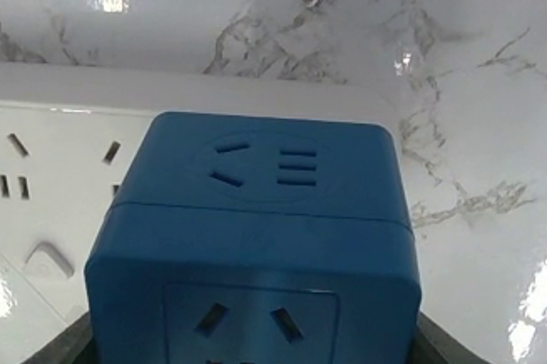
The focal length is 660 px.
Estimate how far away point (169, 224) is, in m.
0.12
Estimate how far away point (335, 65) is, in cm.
19.6
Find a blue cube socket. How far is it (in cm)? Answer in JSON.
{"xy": [255, 288], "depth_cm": 11.2}
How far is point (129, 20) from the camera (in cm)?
19.4
